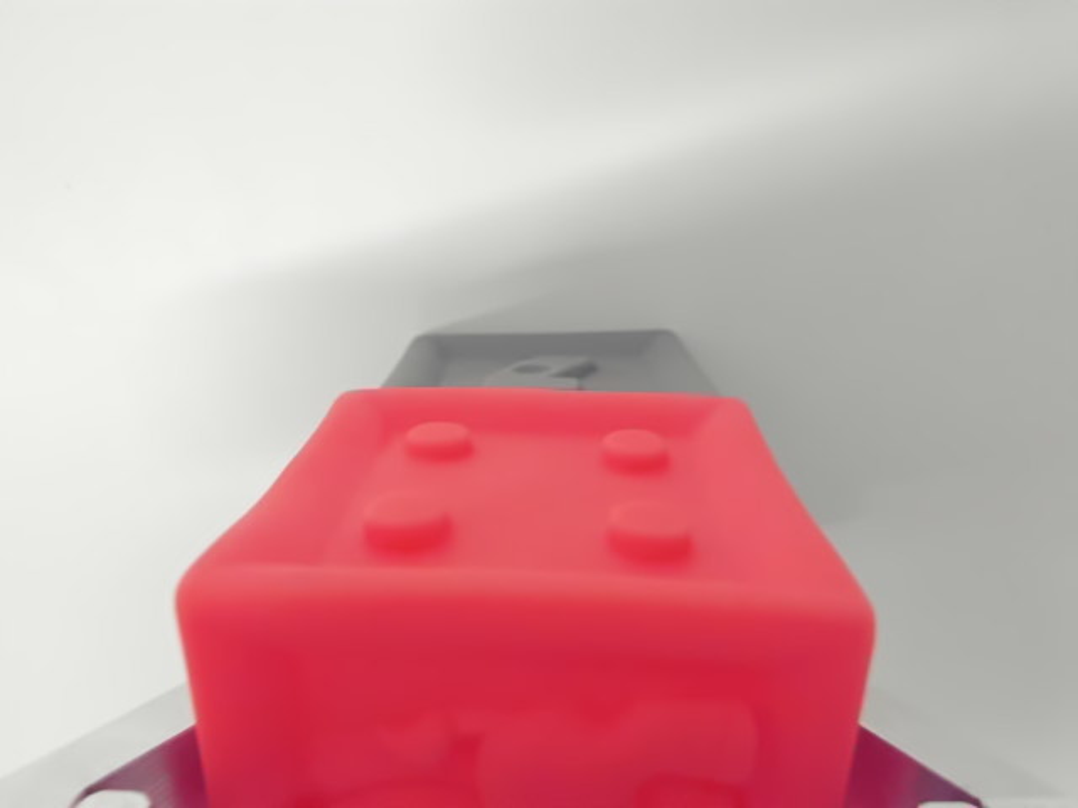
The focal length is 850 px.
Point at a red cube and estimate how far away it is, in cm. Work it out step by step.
Position in the image: (496, 598)
Edges: (179, 598), (864, 598)
Size in the image = 864 − 179 = 685 px
Real size ≈ 5.5 cm
Depth = focal length × real size / size in the image = 850 × 5.5 / 685 = 6.8 cm
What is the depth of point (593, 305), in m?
0.171
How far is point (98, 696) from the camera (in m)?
0.198
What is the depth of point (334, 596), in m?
0.067
